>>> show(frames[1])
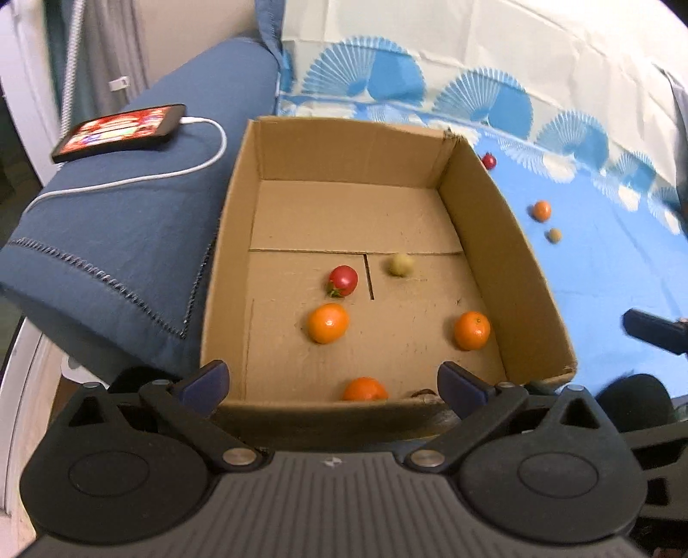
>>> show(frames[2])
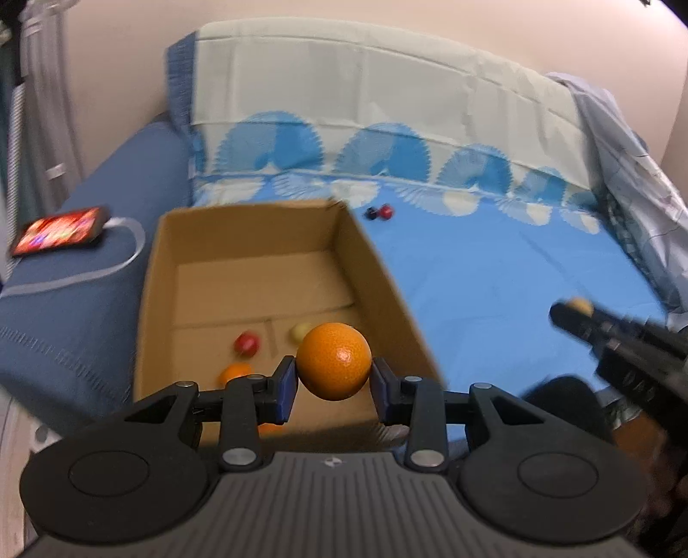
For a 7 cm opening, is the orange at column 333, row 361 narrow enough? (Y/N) Y
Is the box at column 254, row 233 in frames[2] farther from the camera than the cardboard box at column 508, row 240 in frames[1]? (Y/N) Y
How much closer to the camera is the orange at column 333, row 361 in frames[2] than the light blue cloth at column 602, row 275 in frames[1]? 30.5 cm
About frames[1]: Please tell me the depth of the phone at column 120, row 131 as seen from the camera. 25.1 cm
